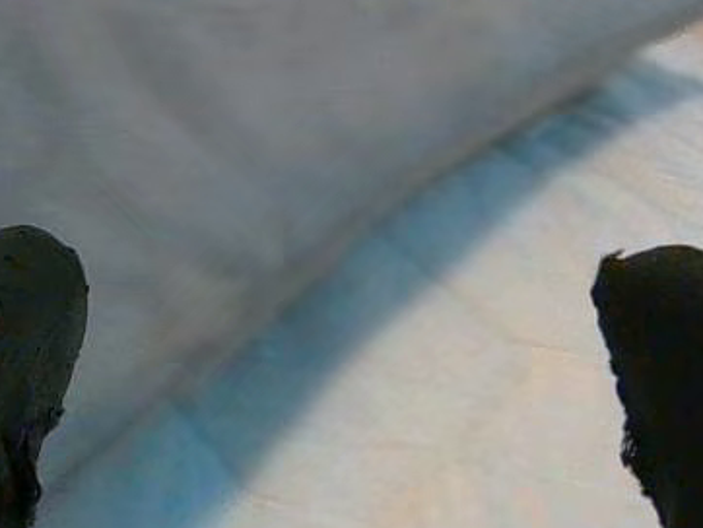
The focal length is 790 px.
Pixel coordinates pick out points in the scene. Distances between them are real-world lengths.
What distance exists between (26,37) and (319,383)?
0.153 metres

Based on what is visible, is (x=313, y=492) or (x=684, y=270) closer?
(x=684, y=270)

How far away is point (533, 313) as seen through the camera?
0.985ft

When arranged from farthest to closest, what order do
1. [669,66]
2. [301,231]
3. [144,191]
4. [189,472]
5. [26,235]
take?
[669,66], [189,472], [301,231], [144,191], [26,235]

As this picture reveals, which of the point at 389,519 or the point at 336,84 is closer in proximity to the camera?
the point at 336,84

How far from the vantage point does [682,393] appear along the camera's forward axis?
0.087m

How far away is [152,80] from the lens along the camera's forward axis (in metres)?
0.169

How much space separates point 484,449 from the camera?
0.871 ft

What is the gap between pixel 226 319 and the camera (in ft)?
0.628

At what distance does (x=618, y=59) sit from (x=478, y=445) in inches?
6.61

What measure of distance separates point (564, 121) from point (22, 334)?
0.335m

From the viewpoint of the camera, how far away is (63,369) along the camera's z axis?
0.296 feet

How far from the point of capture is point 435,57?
22.9 cm

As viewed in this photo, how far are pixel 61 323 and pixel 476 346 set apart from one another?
0.709ft

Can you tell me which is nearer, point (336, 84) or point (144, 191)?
point (144, 191)

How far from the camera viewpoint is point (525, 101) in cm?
28.1

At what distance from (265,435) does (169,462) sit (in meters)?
0.031

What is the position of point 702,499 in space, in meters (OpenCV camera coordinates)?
(0.035, 0.023, 0.084)

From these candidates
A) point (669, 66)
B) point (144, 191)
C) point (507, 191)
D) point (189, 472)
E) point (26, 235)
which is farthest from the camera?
point (669, 66)

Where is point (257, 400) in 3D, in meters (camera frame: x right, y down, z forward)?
(-0.031, 0.045, 0.262)

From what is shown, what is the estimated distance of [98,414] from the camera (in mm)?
163

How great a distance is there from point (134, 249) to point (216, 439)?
106mm

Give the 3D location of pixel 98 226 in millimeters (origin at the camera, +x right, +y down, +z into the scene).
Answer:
(-52, -8, 159)
